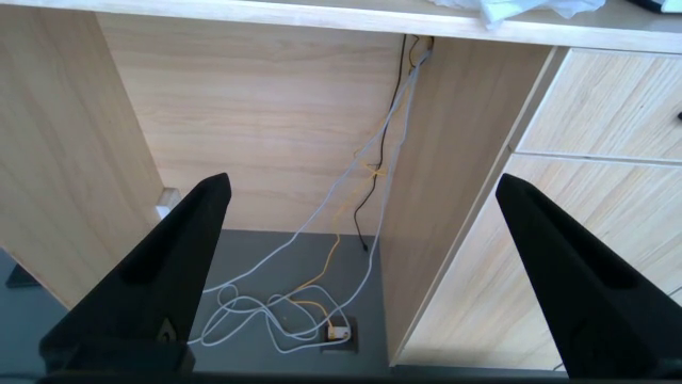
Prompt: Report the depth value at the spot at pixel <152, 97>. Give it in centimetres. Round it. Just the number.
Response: 93

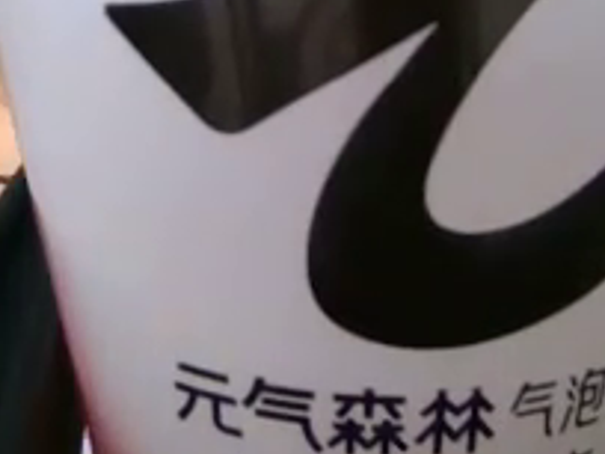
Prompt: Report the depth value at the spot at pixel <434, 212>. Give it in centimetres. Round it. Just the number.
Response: 7

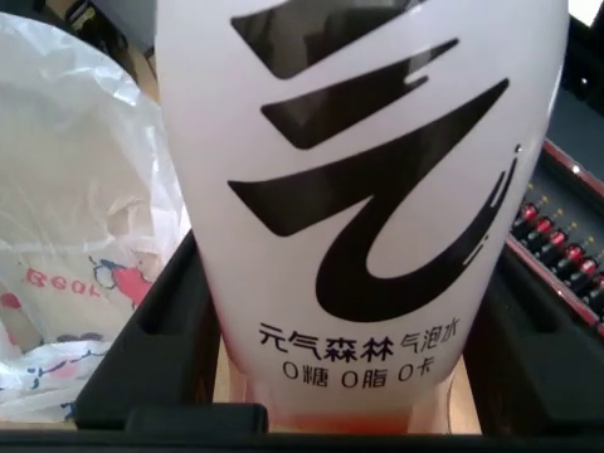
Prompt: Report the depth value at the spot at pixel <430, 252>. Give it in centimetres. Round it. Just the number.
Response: 7

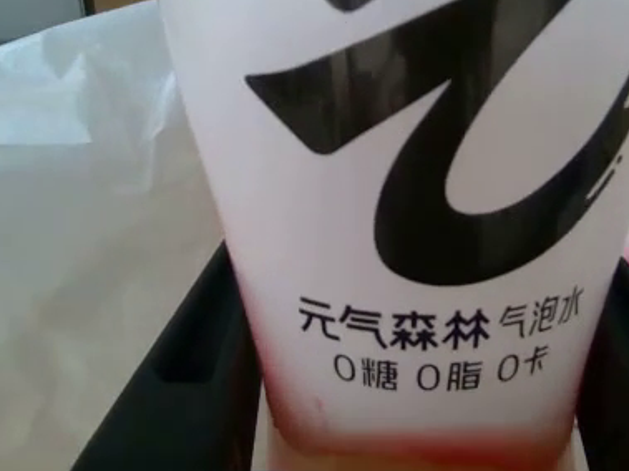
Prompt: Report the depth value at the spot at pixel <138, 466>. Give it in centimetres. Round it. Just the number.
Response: 7

